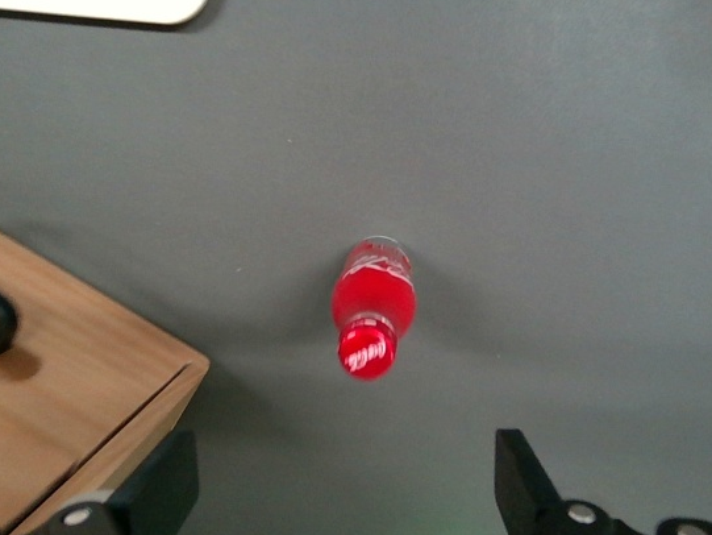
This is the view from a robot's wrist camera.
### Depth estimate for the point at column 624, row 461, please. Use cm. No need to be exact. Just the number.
45

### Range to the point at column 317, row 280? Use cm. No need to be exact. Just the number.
42

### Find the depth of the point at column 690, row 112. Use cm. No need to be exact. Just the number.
38

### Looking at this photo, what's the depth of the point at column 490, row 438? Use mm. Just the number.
446

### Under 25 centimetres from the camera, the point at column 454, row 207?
No.

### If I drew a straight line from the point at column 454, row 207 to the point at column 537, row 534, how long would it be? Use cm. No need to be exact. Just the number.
33

